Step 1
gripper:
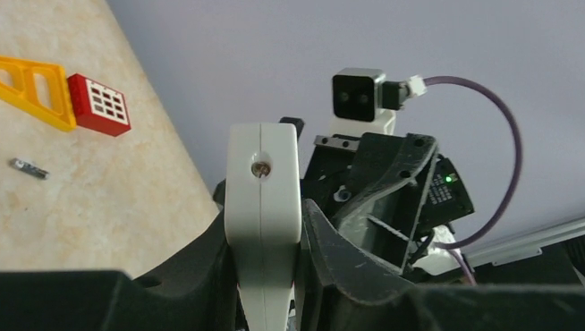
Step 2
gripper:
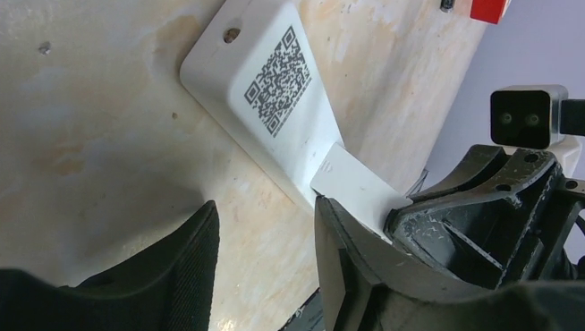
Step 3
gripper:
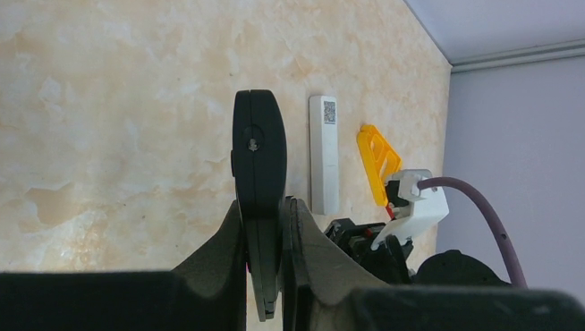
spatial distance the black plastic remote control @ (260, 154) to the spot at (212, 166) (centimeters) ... 28.0
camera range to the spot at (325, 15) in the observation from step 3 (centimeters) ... 51.8
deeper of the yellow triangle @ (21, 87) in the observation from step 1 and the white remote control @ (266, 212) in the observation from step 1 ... yellow triangle
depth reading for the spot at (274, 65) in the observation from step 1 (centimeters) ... 79.8
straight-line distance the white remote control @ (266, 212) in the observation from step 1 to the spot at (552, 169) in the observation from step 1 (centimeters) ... 90.9
